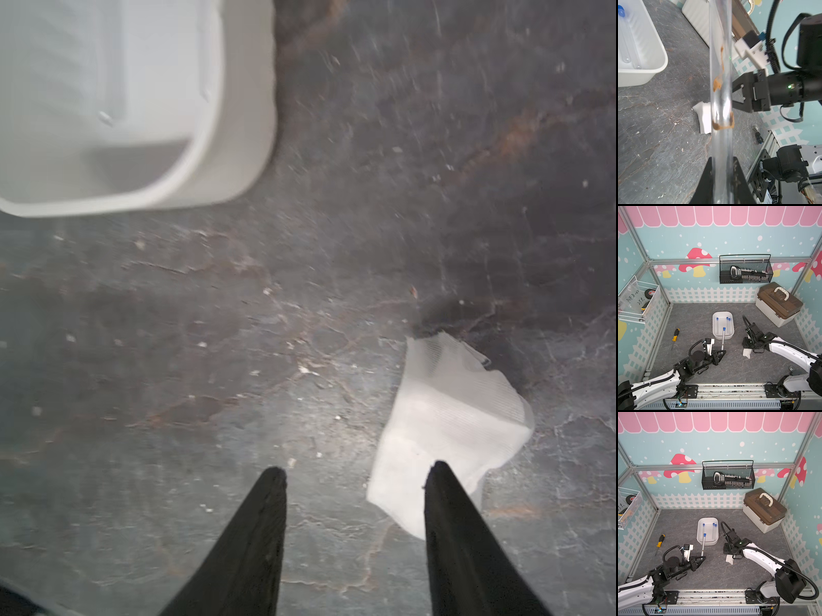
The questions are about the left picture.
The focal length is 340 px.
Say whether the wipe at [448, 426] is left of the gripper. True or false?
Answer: false
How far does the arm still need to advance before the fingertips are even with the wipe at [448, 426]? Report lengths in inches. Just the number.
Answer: 1.7
